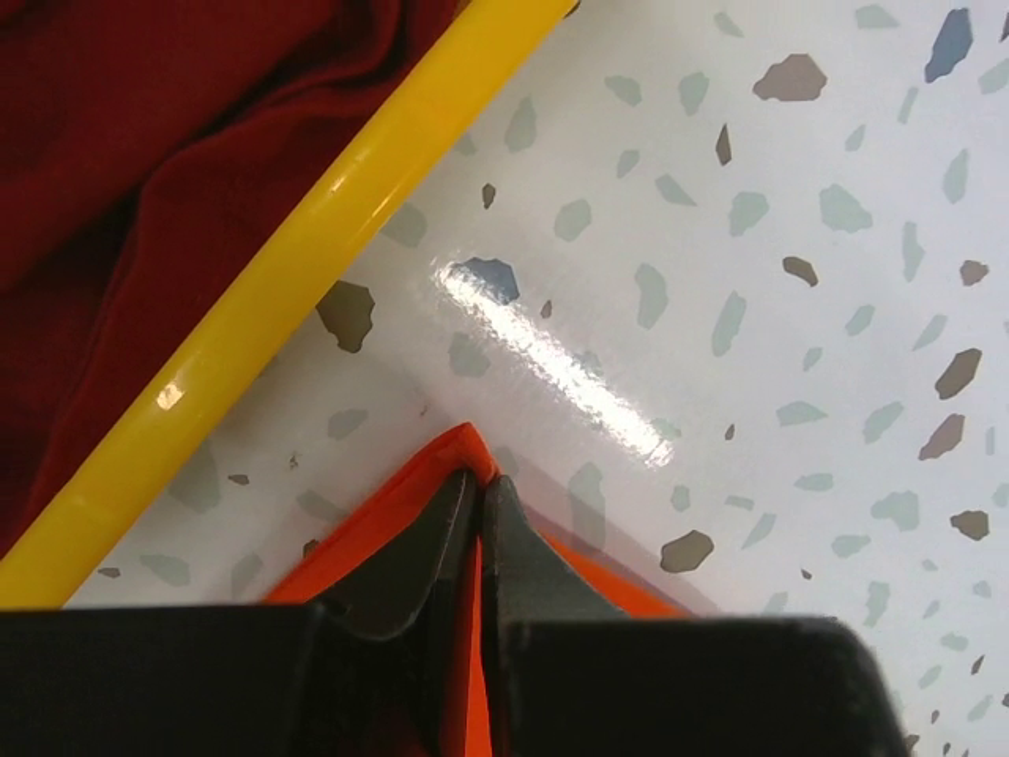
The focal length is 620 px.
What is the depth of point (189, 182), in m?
0.111
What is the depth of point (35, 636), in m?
0.032
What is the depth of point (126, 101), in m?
0.103
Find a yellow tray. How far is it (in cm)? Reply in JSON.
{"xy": [495, 32], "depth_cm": 9.6}
